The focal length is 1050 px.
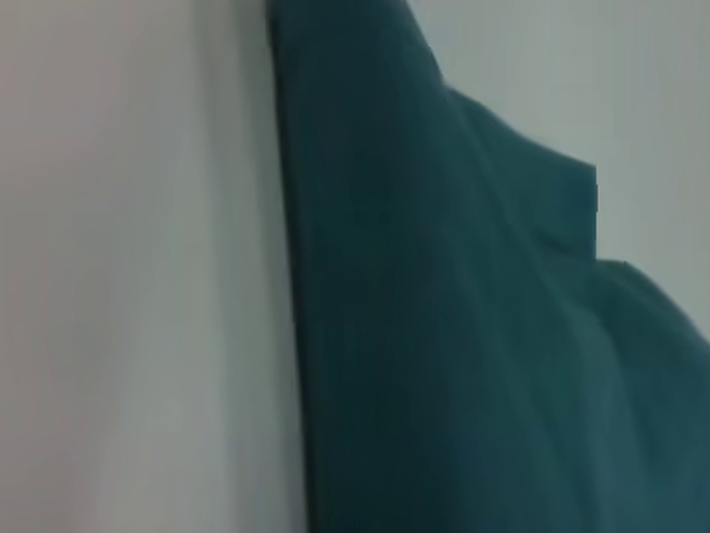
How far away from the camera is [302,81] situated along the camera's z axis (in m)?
0.241

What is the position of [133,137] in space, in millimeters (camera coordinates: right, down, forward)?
(-42, -24, 201)

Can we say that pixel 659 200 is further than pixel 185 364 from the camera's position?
Yes

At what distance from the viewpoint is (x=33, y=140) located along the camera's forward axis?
179 mm

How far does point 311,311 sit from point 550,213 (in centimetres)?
20.0

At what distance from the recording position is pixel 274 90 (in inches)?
9.82

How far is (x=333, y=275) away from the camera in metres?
0.229

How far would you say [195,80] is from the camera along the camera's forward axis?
0.731 ft

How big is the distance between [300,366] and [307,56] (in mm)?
71

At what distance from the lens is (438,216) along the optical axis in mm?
226

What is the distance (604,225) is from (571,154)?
0.045 meters

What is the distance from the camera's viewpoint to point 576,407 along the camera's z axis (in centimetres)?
24.2

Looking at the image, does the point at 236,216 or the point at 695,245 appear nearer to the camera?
the point at 236,216

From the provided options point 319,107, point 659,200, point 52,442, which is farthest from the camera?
point 659,200

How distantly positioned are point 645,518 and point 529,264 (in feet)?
0.296

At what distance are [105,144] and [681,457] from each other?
21.0 centimetres

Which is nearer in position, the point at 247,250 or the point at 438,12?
the point at 247,250

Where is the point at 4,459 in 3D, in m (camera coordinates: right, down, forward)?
(-0.053, 0.029, 0.160)

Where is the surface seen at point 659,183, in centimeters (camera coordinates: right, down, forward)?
(18.0, -4.9, 62.0)

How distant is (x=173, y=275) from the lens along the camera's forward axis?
0.666 ft

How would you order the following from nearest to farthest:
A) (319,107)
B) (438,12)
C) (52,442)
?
1. (52,442)
2. (319,107)
3. (438,12)

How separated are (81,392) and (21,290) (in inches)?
0.78

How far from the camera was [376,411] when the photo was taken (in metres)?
0.217
